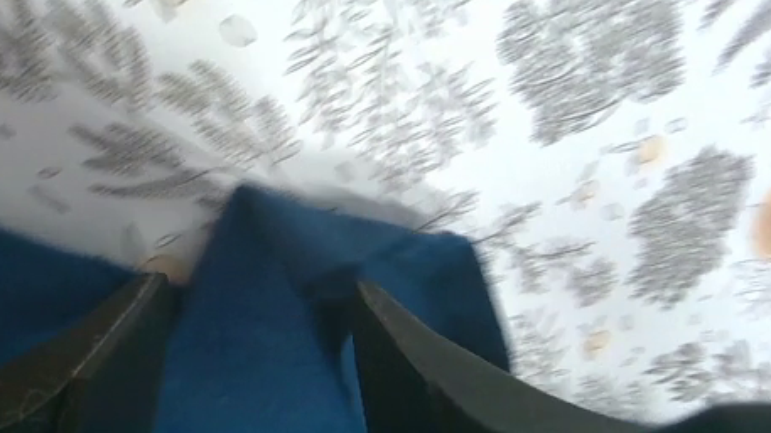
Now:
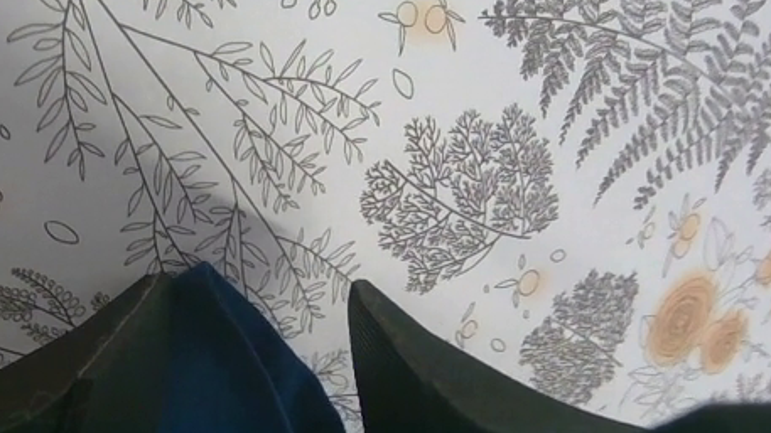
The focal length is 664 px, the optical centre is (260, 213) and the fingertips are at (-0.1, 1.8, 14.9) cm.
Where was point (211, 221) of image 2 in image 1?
[366, 39]
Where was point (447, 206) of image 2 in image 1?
[578, 56]
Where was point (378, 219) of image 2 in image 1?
[514, 60]
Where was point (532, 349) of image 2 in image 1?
[641, 222]
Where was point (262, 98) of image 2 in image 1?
out of view
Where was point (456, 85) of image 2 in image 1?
out of view
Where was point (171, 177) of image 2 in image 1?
out of view
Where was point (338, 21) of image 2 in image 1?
out of view
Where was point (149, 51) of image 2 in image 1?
out of view
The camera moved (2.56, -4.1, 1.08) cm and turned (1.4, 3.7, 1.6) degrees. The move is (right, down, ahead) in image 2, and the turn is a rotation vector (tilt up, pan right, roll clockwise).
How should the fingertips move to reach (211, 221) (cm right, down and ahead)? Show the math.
Match in image 1: (366, 39)
Lens distortion: small
With the camera's turn undone = (366, 39) rotated by (-1.4, -3.7, -1.6) degrees = (317, 55)
Shift in y = 55 − 221 = -166 px
Pixels from centre = 55 − 213 = -158 px
Depth = (focal length × move down − pixels from centre × move ahead) / shift = (664 × (-4.1) − (-158) × 1.08) / (-166) = (-2722.4 − (-170.64)) / (-166) = -2551.76 / (-166) = 15.4 cm
Right of the camera = (x − centre x) × depth / focal length = (211 − 260) × 15.4 / 664 = -1.1 cm
Down from the camera = (y − centre y) × depth / focal length = (221 − 213) × 15.4 / 664 = 0.2 cm
Offset = (right, down, depth) − fingertips = (-1.1, 0.2, 15.4) − (-0.1, 1.8, 14.9) = (-1.0, -1.6, 0.5) cm
If I closed now, would that point be between the fingertips? no
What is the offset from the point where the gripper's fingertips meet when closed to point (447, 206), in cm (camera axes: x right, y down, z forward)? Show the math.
Match in image 1: (578, 56)
Lens distortion: small
With the camera's turn undone = (578, 56) rotated by (-1.4, -3.7, -1.6) degrees = (521, 69)
Shift in y = 69 − 206 = -137 px
Pixels from centre = 69 − 213 = -144 px
Depth = (focal length × move down − pixels from centre × move ahead) / shift = (664 × (-4.1) − (-144) × 1.08) / (-137) = (-2722.4 − (-155.52)) / (-137) = -2566.88 / (-137) = 18.7 cm
Right of the camera = (x − centre x) × depth / focal length = (447 − 260) × 18.7 / 664 = 5.3 cm
Down from the camera = (y − centre y) × depth / focal length = (206 − 213) × 18.7 / 664 = -0.2 cm
Offset = (right, down, depth) − fingertips = (5.3, -0.2, 18.7) − (-0.1, 1.8, 14.9) = (5.4, -2.0, 3.8) cm
If I closed now, would that point be between the fingertips? no
